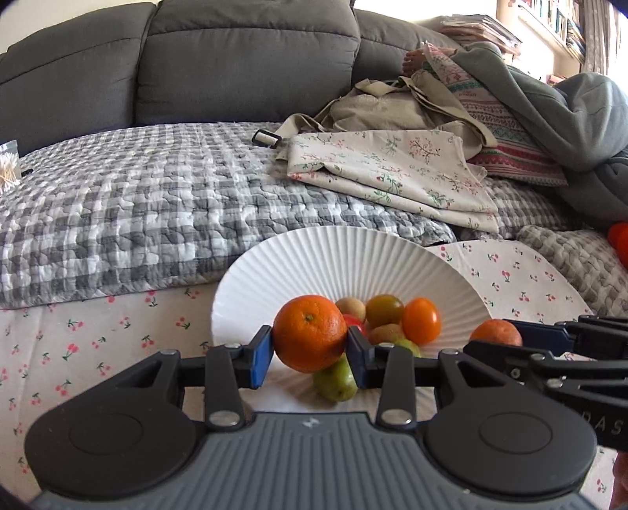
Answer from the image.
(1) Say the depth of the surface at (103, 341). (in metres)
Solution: It's roughly 0.192 metres from the lens.
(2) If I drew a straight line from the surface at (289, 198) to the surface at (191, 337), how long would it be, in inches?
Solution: 6.9 inches or so.
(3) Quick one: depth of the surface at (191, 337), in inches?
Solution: Its depth is about 8.4 inches.
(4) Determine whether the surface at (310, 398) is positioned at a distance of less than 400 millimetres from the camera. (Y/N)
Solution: Y
